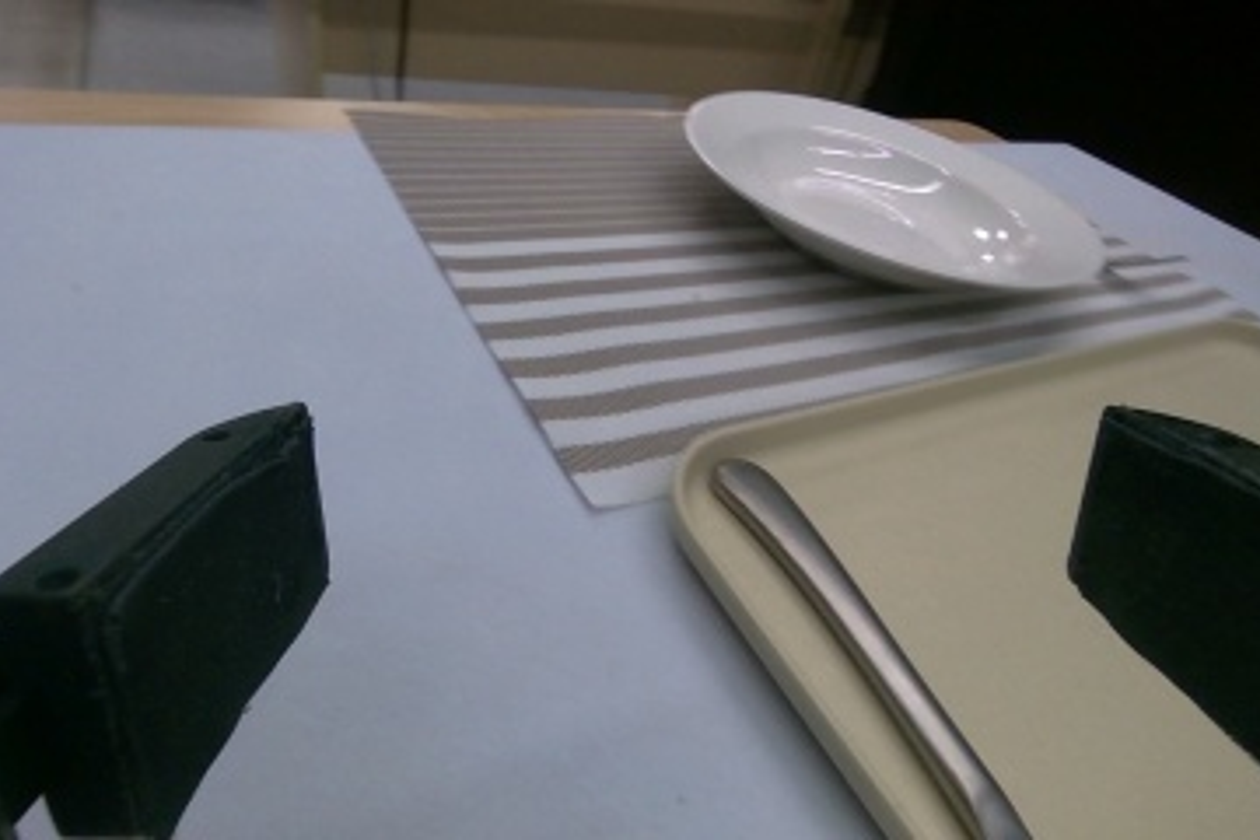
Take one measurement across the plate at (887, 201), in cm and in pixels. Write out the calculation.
Actual size ≈ 19.6 cm
Edge pixels: (686, 126), (1093, 278)
Apparent size = √((1093 - 686)² + (278 - 126)²) = 434 px
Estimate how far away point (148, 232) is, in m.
0.27
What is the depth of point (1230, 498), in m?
0.07
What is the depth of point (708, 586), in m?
0.19
